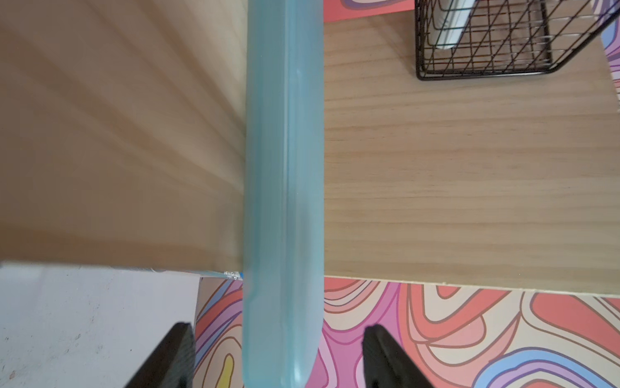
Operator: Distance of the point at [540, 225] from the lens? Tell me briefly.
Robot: Approximately 7.0 in.
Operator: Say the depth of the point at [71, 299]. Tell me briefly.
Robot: About 11.8 in.
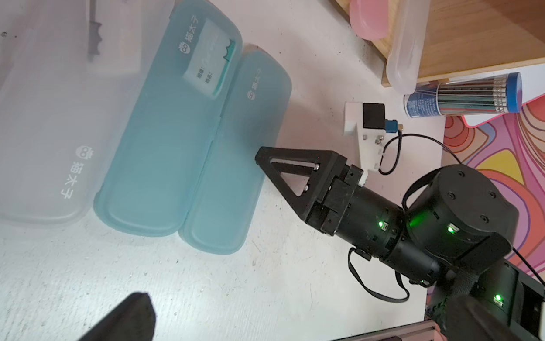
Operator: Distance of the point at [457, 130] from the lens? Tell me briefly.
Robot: Approximately 31.2 in.
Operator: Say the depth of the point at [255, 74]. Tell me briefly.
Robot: About 13.2 in.
